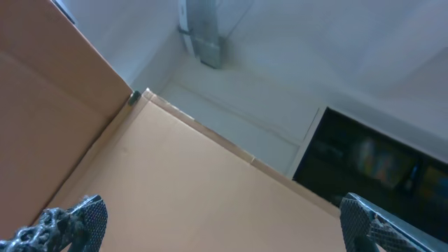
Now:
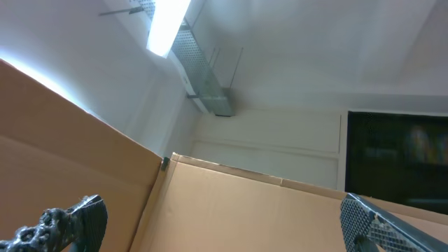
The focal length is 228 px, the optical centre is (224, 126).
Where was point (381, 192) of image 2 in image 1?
[322, 188]
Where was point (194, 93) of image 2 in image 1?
[186, 28]
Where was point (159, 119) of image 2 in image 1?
[140, 43]
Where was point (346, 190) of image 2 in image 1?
[294, 176]
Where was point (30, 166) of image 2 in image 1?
out of view
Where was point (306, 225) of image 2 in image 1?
[261, 209]
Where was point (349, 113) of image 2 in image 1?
[327, 108]
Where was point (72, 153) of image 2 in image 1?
[13, 48]
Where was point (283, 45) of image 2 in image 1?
[298, 16]
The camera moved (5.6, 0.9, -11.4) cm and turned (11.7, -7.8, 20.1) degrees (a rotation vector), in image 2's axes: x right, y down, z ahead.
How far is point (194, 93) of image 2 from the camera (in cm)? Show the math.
Match in image 1: (186, 28)
Lens distortion: small
Without the rotation = (186, 28) rotated by (-11.7, 7.8, -20.1) degrees = (197, 92)
Disparity in x = 197 - 194 = 3 px, too small to triangulate
Estimated depth ≈ 277.5 cm
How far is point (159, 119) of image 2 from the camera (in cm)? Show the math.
Match in image 1: (140, 43)
Lens distortion: small
Without the rotation = (140, 43) rotated by (-11.7, 7.8, -20.1) degrees = (162, 120)
Disparity in x = 162 - 159 = 3 px, too small to triangulate
Estimated depth ≈ 272.3 cm
